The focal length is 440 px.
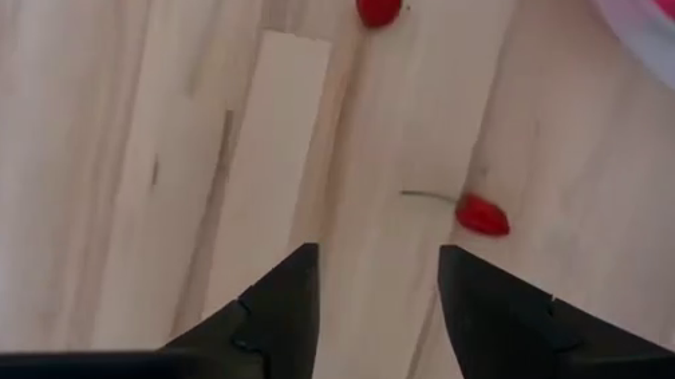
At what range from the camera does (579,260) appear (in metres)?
0.253

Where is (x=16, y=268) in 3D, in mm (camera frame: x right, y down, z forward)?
(-216, 53, 289)

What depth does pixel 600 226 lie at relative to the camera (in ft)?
0.822

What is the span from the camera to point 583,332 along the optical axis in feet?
0.205

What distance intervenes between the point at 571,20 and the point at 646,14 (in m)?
0.049

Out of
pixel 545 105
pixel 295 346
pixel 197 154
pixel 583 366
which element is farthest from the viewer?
pixel 197 154

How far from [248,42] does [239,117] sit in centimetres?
4.5

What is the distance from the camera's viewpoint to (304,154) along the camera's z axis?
263 mm

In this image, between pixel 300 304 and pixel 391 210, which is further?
pixel 391 210

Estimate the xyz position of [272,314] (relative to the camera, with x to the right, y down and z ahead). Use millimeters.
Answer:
(-10, 20, 69)

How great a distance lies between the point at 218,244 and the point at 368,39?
0.155 meters

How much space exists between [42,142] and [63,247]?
69 millimetres

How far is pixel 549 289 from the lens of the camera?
257mm

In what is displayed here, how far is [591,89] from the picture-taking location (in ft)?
0.799

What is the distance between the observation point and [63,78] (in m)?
0.274

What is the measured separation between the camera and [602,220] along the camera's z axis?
0.250 metres

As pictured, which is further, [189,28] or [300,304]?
[189,28]

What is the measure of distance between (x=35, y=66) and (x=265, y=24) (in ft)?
0.497

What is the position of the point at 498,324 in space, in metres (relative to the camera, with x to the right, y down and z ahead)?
(0.028, 0.023, 0.074)

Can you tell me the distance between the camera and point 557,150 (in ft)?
0.816

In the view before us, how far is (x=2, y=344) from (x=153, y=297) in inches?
4.62

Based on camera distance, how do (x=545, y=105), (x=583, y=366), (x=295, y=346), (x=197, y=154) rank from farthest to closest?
1. (x=197, y=154)
2. (x=545, y=105)
3. (x=295, y=346)
4. (x=583, y=366)

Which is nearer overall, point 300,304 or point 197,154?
point 300,304
